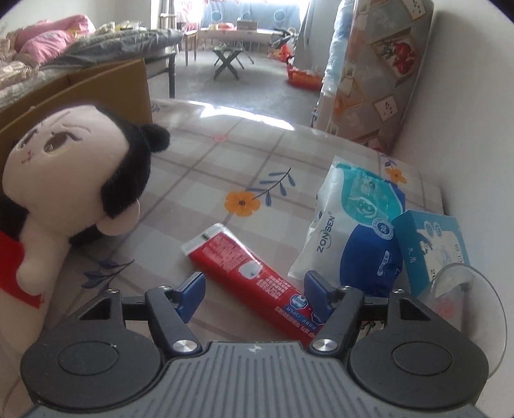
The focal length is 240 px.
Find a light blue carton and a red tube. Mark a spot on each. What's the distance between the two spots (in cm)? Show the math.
Light blue carton: at (430, 244), depth ~ 14.8 cm
Red tube: at (244, 273), depth ~ 16.2 cm
Offset across the image ~ 14.3 cm
Depth offset = 16.2 - 14.8 = 1.4 cm
Straight-line distance = sqrt(offset across the image**2 + depth offset**2) = sqrt(14.3**2 + 1.4**2) = 14.4 cm
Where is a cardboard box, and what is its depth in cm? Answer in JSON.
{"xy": [106, 84], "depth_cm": 22.8}
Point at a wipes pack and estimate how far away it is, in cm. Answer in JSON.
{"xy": [350, 231], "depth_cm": 16.1}
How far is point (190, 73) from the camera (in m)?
1.978
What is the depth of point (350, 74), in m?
0.498
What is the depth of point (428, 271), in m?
0.135
